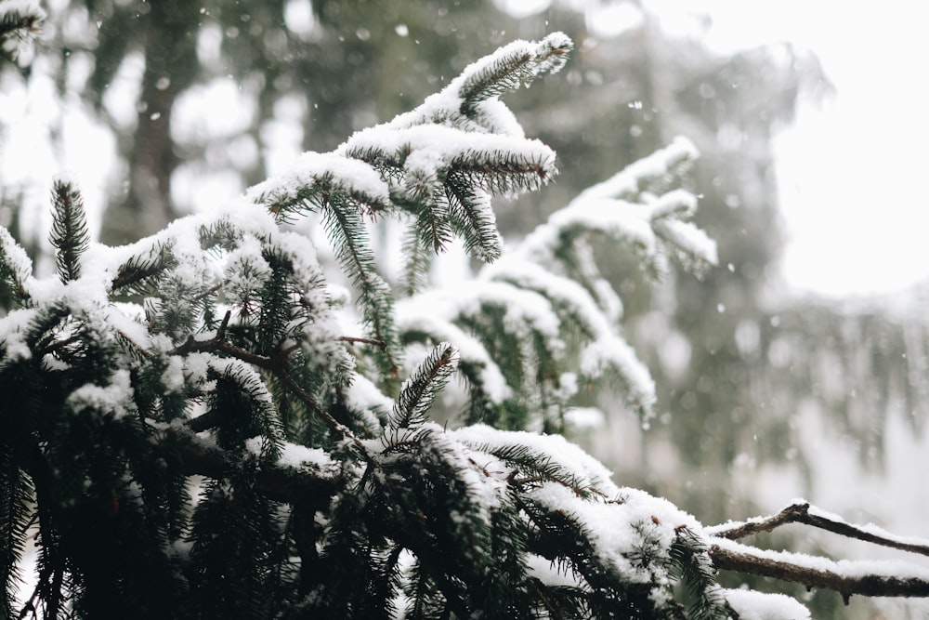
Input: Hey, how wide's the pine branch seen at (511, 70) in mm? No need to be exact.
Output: 30 mm
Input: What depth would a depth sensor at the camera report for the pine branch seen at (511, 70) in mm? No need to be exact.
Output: Estimated at 524 mm.
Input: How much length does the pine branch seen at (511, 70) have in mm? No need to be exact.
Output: around 90 mm
